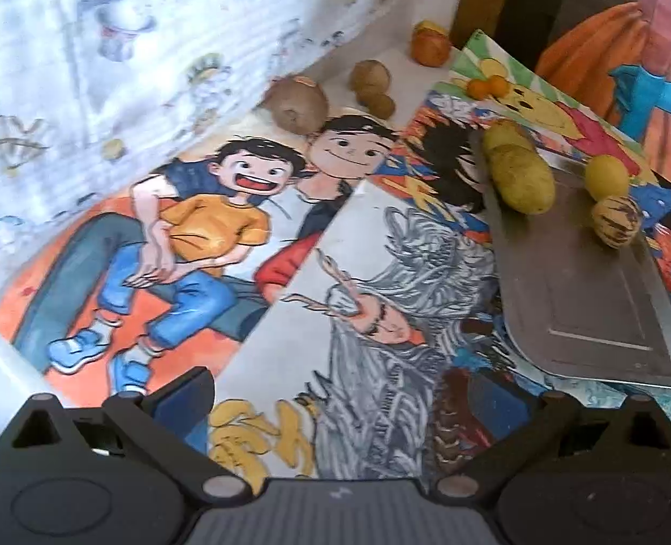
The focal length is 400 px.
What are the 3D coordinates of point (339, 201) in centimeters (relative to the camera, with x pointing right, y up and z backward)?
(0.3, 5.4, -30.5)

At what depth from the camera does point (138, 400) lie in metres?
0.091

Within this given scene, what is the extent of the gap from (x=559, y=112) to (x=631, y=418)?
637 millimetres

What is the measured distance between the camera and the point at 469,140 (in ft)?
1.290

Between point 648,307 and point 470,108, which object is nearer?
point 648,307

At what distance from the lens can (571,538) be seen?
4.0 cm

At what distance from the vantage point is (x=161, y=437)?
0.072 m

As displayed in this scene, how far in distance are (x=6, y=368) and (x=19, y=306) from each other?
0.134 feet

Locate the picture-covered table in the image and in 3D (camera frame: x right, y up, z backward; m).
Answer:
[209, 245], at (-0.083, 0.017, -0.253)

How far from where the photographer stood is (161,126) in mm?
226

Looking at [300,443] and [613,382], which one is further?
[613,382]

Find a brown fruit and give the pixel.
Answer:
(298, 106)

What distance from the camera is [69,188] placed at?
19.0 cm

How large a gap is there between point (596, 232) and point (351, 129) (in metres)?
0.267

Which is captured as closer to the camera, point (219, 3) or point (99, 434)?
point (99, 434)

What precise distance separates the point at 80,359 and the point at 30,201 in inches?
3.59

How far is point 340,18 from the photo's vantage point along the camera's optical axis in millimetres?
361

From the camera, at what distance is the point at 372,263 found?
0.858 ft

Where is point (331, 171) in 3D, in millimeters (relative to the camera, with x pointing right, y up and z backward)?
(-4, 85, -329)

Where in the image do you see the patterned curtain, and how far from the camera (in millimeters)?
(123, 36), 163 millimeters
